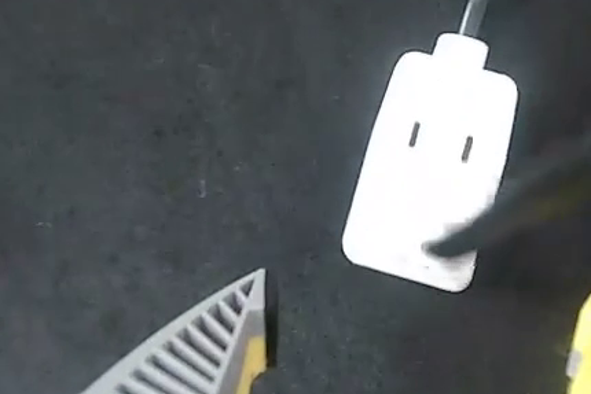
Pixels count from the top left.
Determine the length of the white outlet socket. No need to be exact. 5 centimeters
Quick check: width of the white outlet socket? No need to be exact. 3 centimeters
i need the depth for the white outlet socket
No need to be exact. 13 centimeters
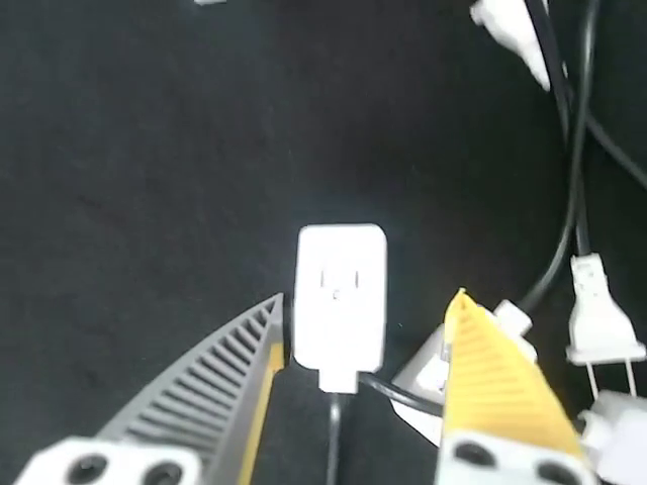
i need the depth for the white outlet socket
No need to be exact. 12 centimeters
